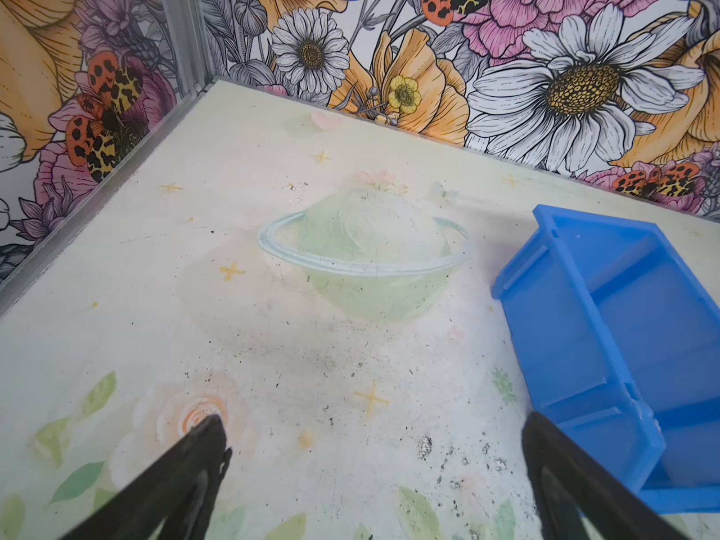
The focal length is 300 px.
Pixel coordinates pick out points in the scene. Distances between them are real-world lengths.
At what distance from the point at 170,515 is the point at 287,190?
366 mm

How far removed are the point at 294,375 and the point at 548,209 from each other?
0.958 feet

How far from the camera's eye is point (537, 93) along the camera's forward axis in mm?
485

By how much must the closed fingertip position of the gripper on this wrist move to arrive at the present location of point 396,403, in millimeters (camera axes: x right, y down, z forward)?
(30, 67, 187)

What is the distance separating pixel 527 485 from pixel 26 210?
54.9 cm

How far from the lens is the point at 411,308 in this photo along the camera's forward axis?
13.38 inches

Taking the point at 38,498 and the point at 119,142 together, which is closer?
the point at 38,498

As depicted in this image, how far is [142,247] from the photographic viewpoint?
0.32m

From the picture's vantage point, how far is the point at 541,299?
0.29 meters

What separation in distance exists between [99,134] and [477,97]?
556 millimetres

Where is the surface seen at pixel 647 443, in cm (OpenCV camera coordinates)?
(18.1, 10.2, 18.5)

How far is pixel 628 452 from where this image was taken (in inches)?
7.68

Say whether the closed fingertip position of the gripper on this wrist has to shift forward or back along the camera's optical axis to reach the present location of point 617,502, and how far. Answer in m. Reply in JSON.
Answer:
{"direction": "back", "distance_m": 0.035}

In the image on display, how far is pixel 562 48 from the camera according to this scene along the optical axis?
0.43 m

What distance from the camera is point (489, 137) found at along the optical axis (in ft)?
1.83

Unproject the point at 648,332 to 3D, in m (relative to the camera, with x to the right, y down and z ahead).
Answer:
(0.311, 0.063, 0.312)

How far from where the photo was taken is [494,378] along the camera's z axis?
31.1 centimetres

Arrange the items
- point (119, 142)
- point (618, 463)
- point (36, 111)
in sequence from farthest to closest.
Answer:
point (119, 142) > point (36, 111) > point (618, 463)

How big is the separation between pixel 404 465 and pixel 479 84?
52.8 cm

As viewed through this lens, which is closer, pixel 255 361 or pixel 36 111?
pixel 255 361

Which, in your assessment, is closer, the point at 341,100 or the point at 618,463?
the point at 618,463

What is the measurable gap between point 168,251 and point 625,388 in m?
0.41

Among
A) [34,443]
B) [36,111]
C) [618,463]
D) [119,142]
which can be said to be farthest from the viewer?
[119,142]

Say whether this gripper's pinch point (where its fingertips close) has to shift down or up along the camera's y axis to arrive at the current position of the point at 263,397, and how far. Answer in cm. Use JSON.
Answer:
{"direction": "down", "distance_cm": 5.3}

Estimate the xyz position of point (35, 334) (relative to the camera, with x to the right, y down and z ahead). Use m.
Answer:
(-0.266, 0.049, 0.266)

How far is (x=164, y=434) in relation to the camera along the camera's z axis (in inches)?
9.57

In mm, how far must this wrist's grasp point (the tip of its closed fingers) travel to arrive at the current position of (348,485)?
185
